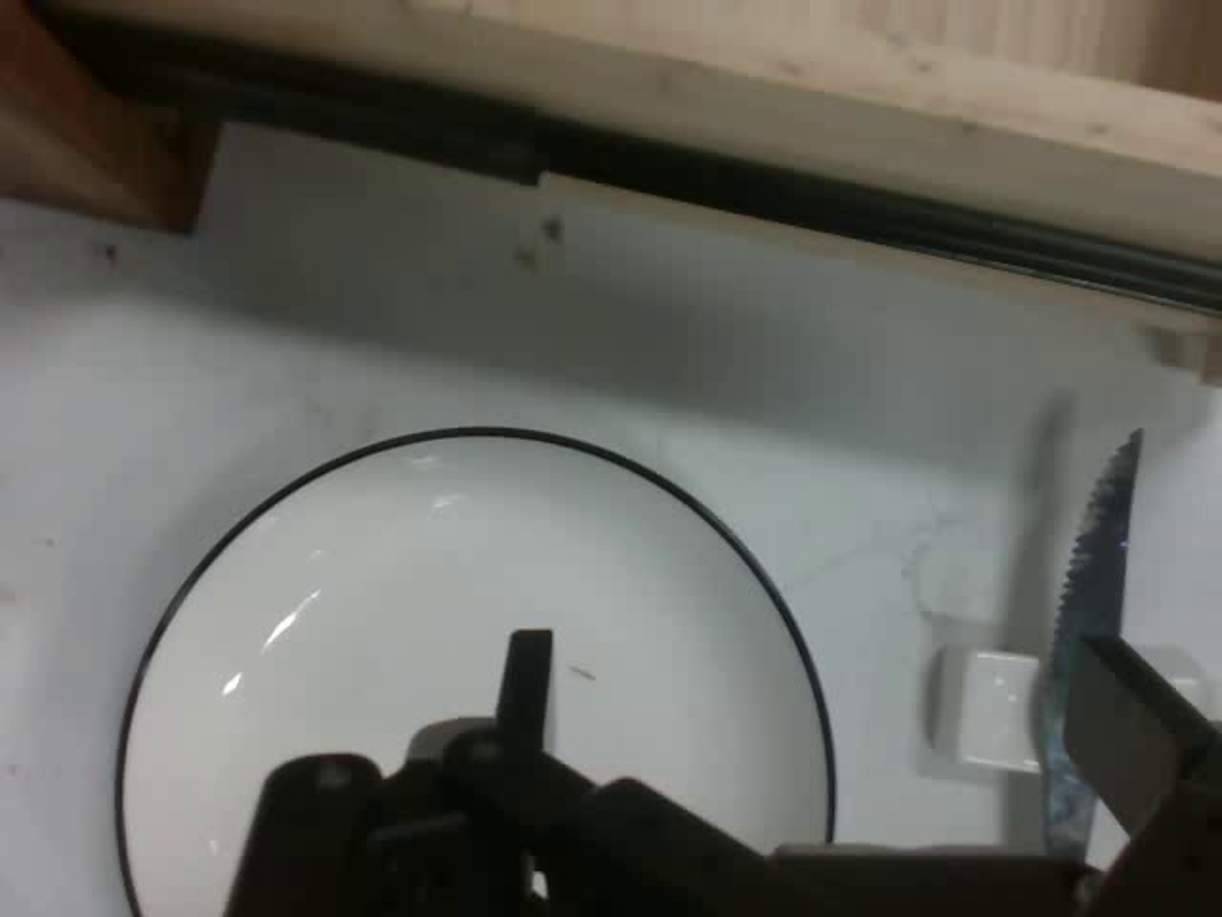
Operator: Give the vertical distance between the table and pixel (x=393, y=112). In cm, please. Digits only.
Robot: 6.8
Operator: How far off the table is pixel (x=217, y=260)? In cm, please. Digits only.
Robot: 0.0
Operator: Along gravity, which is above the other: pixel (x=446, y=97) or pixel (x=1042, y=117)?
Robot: pixel (x=1042, y=117)
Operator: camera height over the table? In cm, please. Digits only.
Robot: 32.0
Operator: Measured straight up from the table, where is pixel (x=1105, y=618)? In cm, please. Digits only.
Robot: 2.3
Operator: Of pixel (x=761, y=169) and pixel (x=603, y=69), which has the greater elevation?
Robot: pixel (x=603, y=69)
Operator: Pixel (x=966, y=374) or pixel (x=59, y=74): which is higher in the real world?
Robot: pixel (x=59, y=74)
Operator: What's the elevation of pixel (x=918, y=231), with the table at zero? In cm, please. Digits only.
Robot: 5.7
